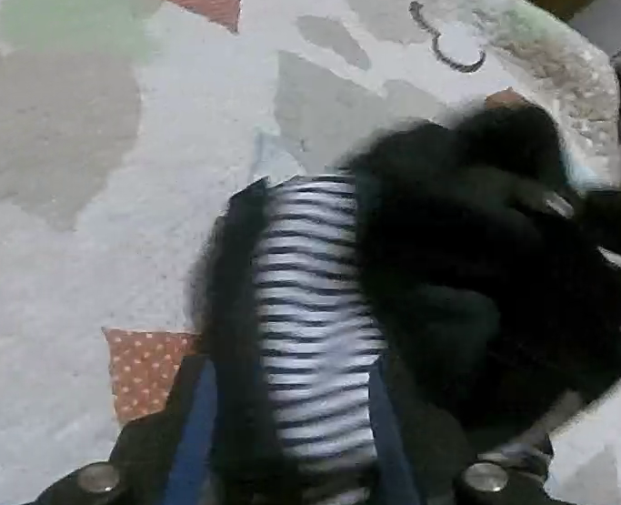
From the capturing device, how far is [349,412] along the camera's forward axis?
0.169 meters

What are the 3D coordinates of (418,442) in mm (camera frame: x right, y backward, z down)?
(18, -90, 32)

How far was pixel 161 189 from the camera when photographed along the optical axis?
0.245 m

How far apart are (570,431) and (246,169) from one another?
0.265 meters

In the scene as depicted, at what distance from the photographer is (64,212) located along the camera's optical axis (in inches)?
8.28

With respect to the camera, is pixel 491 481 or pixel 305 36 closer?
pixel 491 481

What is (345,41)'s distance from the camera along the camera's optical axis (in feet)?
1.396

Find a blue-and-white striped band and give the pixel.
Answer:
(307, 306)

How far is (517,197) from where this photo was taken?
16.1 cm

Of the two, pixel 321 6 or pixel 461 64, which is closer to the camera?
pixel 321 6

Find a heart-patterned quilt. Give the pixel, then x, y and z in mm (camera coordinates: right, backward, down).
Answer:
(25, 124), at (-125, -219, -55)

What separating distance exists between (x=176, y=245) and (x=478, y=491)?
0.603 feet

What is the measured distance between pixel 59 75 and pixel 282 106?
5.29 inches

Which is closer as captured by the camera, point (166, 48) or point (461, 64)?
point (166, 48)

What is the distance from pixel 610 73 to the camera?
2.082ft

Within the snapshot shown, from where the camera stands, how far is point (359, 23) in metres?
0.460

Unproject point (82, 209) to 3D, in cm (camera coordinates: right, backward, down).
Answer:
(-9.4, -21.6, -1.7)

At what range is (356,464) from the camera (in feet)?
0.529

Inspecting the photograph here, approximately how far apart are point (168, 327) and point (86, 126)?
0.336 ft
